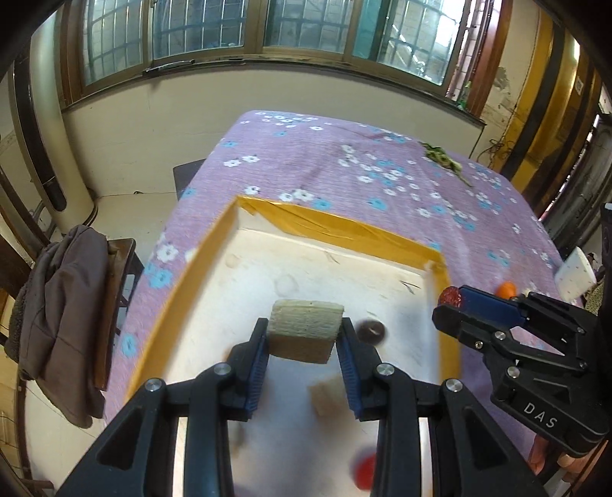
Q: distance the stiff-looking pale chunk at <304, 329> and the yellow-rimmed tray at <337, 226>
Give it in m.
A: 0.148
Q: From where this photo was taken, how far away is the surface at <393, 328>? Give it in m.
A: 0.204
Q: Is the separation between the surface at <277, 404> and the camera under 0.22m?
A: yes
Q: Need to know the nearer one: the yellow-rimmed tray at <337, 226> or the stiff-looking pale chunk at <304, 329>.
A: stiff-looking pale chunk
